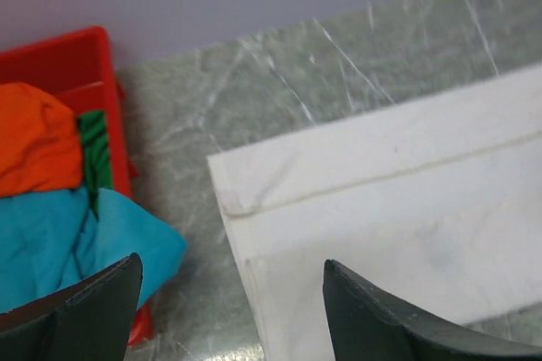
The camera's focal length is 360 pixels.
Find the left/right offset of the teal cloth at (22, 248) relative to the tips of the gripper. 23.5 centimeters left.
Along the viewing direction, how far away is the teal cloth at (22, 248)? The teal cloth at (22, 248) sits about 38.3 centimeters away.
